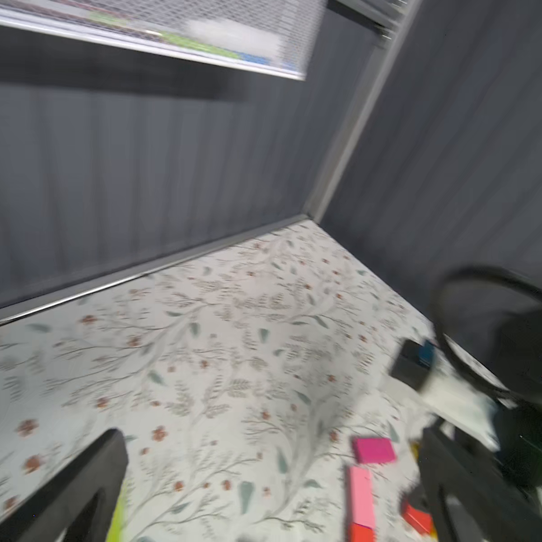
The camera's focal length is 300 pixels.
tool-frame up/down offset to the pink block near (374, 450) (millimetres; positive means up):
-323
the pink block near (374, 450) left or right of hand:
right
gripper advance to level with the pink block near (374, 450) (millimetres):
216
